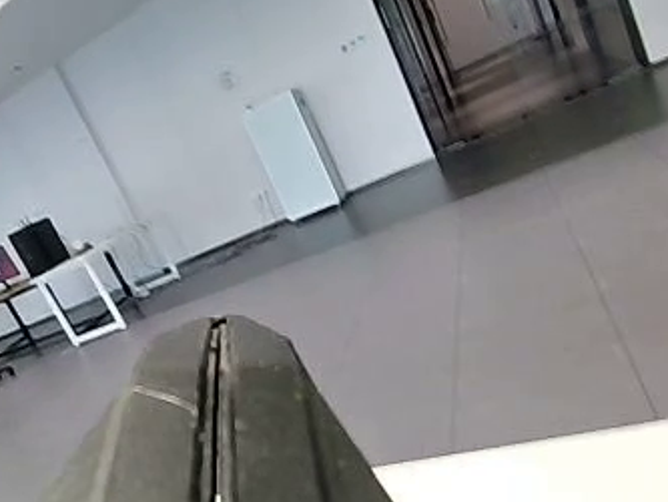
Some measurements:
pixel (143, 446)–pixel (289, 442) distance (millimeters): 15
pixel (277, 458) z distance from camera (millimeters): 62
3D dist pixel (277, 458) to pixel (293, 420) (millimeters): 5
pixel (289, 442) distance from viewpoint (millimeters): 63
pixel (143, 446) camera depth (millimeters): 60
pixel (185, 434) → pixel (147, 476) length (millimeters): 6
